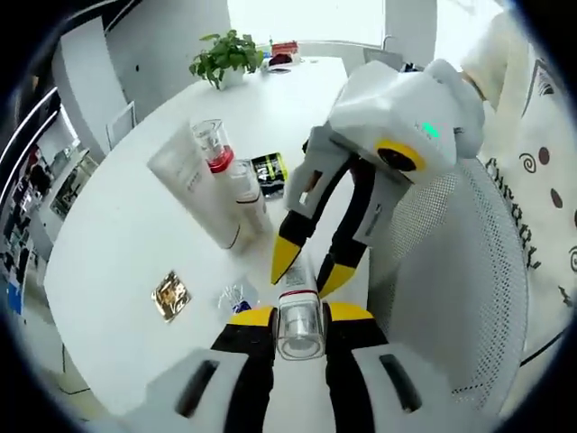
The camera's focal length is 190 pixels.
**i need the depth for the tube at column 191, row 185**
roughly 5.9 inches

**Please report the distance between the lens and pixel column 170, row 295.**
roughly 8.9 inches

**Camera-to-counter at column 135, row 244 range?**
roughly 11.1 inches

**In terms of distance to the camera, which is greater: pixel column 151, row 196 or the pump bottle at column 230, row 171?**
pixel column 151, row 196

**Is pixel column 259, row 318 less than 2.4 inches out from the lens?**
no

**What's the depth of the foil sachet at column 169, row 295 in this frame?**
roughly 8.9 inches

**How far back is pixel column 158, row 134 relative to pixel column 207, row 326, as seen by the camera?**
roughly 14.1 inches

